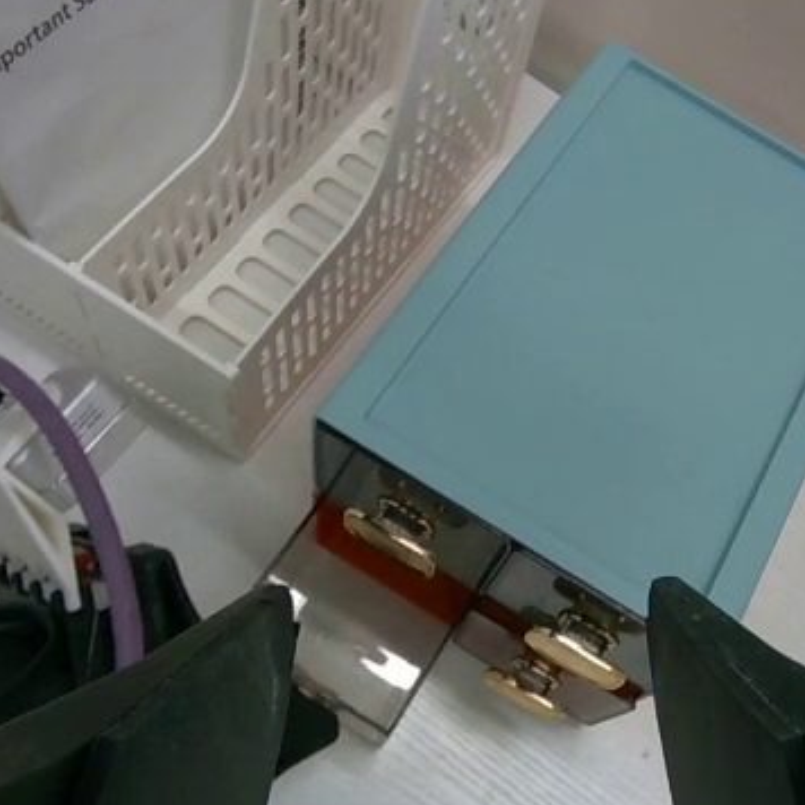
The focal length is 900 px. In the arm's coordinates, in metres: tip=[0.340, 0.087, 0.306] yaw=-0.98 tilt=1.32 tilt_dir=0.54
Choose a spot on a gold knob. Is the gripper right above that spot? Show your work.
Gold knob: pixel (399, 530)
Spot straight below the gripper: (361, 794)
Error right in the image ≈ 0.000 m
Error up in the image ≈ 0.078 m
Image right, in the arm's axes = (cos(yaw), sin(yaw)) = (cos(-0.98), sin(-0.98)) = (0.557, -0.830)
Image up, in the arm's axes = (-sin(yaw), cos(yaw)) = (0.830, 0.557)
Move = error right × image right + error up × image up = 0.000 × (0.557, -0.830) + 0.078 × (0.830, 0.557) = (0.065, 0.043) m
Target = tip + move = (0.340, 0.087) + (0.065, 0.043) = (0.405, 0.130) m
Length of the move = √(0.065² + 0.043²) = 0.078 m
Lined up (within 0.02 m)? 0.078 ≥ 0.02, so no
